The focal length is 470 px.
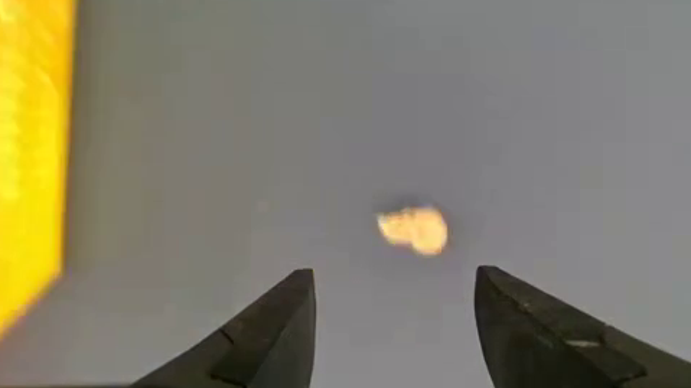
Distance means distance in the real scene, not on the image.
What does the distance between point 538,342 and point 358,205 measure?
0.353 ft

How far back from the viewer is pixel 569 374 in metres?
0.07

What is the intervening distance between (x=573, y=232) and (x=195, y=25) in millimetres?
156

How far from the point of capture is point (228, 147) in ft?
0.59

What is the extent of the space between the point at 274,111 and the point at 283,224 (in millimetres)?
43

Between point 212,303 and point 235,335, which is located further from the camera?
point 212,303

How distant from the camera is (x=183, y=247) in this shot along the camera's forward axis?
0.19m

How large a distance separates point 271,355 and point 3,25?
13.4 cm

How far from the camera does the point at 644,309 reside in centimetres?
17.3

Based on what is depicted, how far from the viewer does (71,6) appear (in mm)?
173

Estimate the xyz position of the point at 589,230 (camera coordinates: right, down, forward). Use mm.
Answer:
(89, 13, 170)

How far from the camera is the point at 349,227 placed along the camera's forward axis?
0.18 m

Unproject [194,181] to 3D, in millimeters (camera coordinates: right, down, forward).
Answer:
(-59, -5, 183)

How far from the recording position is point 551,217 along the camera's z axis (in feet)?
0.56

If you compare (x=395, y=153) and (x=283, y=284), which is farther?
(x=395, y=153)

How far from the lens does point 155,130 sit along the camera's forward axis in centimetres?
18.0

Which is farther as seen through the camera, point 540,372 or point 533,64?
point 533,64

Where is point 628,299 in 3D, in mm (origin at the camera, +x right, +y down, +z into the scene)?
(106, 40, 173)

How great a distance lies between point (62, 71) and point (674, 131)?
0.717 ft

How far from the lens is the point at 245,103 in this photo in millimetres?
174

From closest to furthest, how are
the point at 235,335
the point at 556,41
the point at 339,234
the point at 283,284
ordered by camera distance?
the point at 235,335 < the point at 283,284 < the point at 556,41 < the point at 339,234

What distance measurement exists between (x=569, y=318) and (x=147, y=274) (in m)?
0.17

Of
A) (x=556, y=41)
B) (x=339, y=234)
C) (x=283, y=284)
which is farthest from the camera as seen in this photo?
(x=339, y=234)
